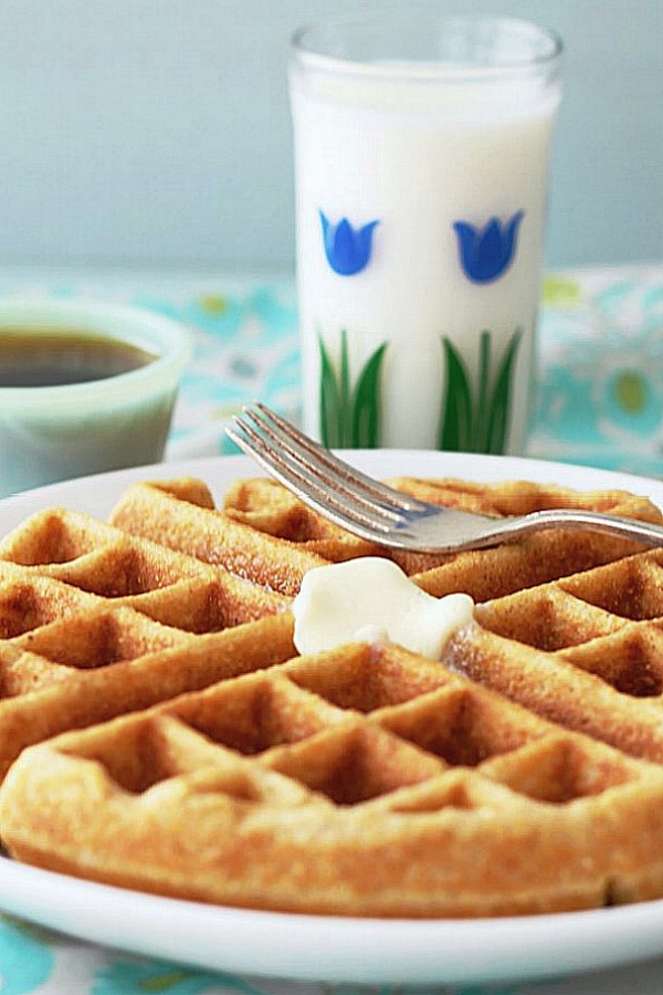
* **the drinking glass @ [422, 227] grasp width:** 6.5 centimetres.
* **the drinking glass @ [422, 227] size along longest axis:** 11.3 centimetres.
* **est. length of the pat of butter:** 3.6 centimetres.
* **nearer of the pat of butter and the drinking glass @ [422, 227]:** The pat of butter.
